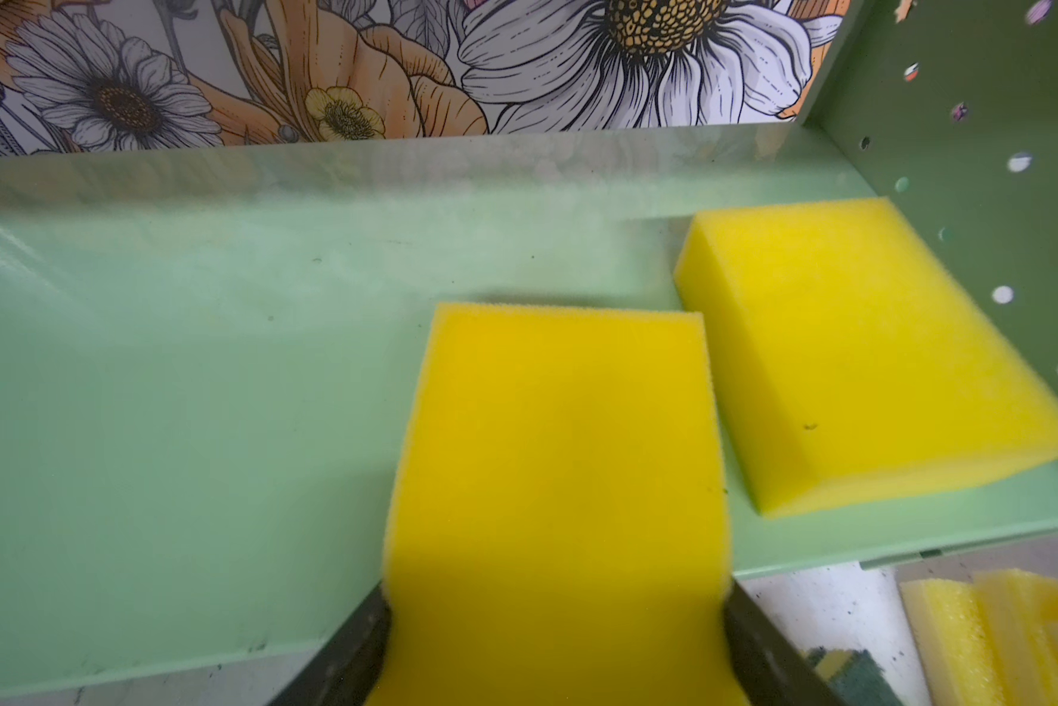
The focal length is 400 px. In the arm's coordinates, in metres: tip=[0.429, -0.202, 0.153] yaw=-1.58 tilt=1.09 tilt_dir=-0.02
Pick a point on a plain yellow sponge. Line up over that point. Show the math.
Plain yellow sponge: pixel (944, 613)
Where the gripper would land: (553, 584)
Error right in the picture ≈ 0.191 m
Error up in the picture ≈ 0.000 m
Picture right, in the arm's axes = (cos(yaw), sin(yaw)) = (cos(-1.58), sin(-1.58)) = (-0.009, -1.000)
Picture up, in the arm's axes = (-sin(yaw), cos(yaw)) = (1.000, -0.009)
Move = error right × picture right + error up × picture up = 0.191 × (-0.009, -1.000) + 0.000 × (1.000, -0.009) = (-0.002, -0.191) m
Target = tip + move = (0.429, -0.202) + (-0.002, -0.191) = (0.427, -0.393) m
Length of the move = √((-0.002)² + (-0.191)²) = 0.191 m
Already lined up (within 0.02 m)? 0.191 ≥ 0.02, so no
